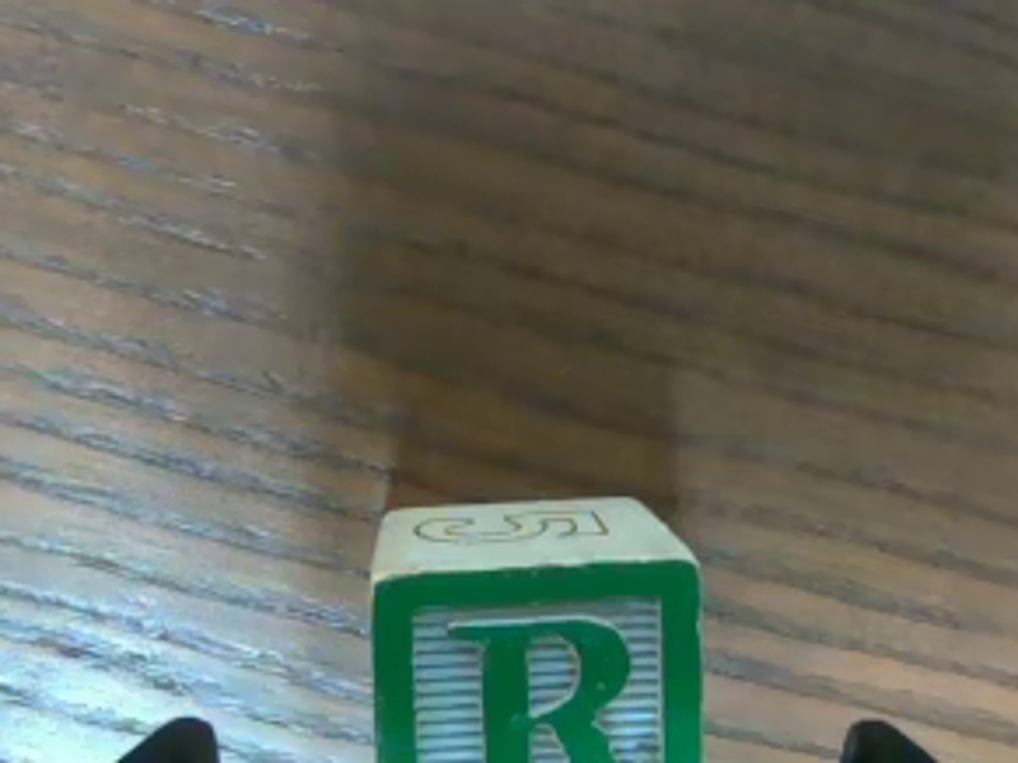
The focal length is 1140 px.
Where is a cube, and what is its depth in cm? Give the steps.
Position in the image: (536, 666)
Edges: (374, 688), (699, 676)
Apparent span = sqrt((699 - 374)^2 + (688 - 676)^2) = 325 px
Real span ≈ 2.9 cm
Depth = focal length * real span / apparent span = 1140 * 2.9 / 325 = 10.2 cm
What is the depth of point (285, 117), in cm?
12.6
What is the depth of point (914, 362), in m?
0.135
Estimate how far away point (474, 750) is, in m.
0.101
